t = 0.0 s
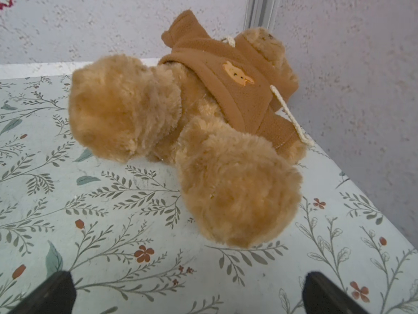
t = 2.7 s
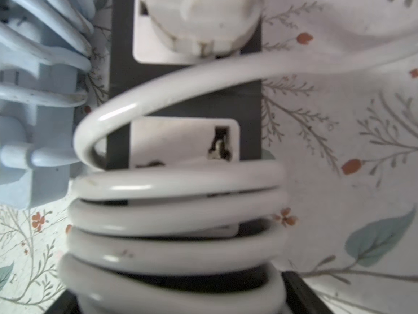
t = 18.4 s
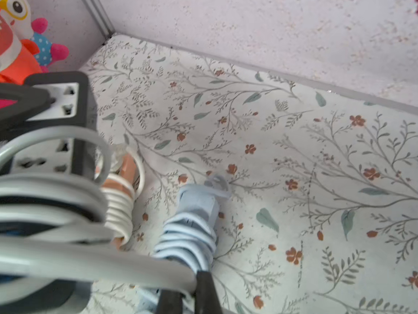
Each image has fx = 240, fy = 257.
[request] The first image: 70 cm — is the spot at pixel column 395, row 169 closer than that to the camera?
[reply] yes
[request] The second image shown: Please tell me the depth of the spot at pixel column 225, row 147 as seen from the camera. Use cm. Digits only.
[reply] 7.2
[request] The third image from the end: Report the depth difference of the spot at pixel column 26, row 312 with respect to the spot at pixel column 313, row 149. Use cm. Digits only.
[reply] -24.7
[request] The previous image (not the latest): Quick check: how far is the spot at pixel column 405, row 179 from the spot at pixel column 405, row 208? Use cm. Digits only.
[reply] 1.2
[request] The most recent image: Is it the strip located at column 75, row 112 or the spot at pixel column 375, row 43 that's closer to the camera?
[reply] strip located at column 75, row 112
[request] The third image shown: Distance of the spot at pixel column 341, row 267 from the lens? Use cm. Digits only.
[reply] 27.1
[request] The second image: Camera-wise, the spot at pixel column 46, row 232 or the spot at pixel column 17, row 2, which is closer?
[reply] spot at pixel column 17, row 2
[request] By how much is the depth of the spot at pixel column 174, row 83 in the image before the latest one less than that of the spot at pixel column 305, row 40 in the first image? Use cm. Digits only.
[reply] 31.4
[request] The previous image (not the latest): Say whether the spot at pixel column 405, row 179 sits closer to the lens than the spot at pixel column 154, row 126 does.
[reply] no
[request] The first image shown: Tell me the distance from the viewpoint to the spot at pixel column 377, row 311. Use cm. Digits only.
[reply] 18.9
